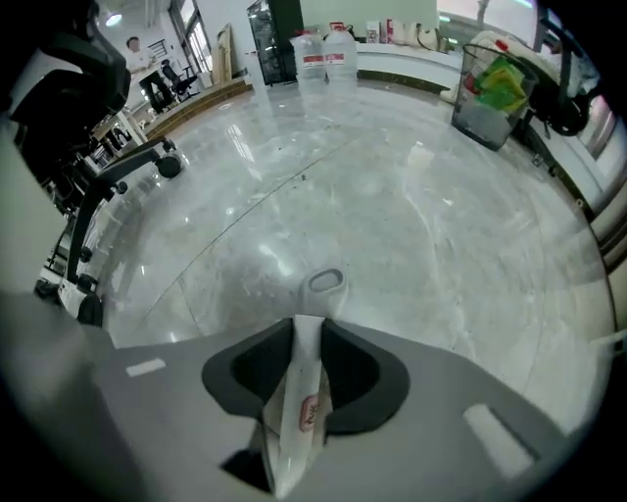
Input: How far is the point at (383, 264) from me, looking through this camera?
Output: 12.5cm.
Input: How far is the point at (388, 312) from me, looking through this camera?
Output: 10.6cm.
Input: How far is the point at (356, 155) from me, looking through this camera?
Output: 20.8cm.
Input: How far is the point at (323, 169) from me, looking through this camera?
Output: 19.8cm.
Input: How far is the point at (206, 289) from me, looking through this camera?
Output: 13.3cm.
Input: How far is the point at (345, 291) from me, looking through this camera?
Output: 11.9cm.
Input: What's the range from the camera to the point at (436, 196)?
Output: The camera is 15.5cm from the point at (436, 196).
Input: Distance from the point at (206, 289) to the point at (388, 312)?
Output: Somewhere around 17.4cm.
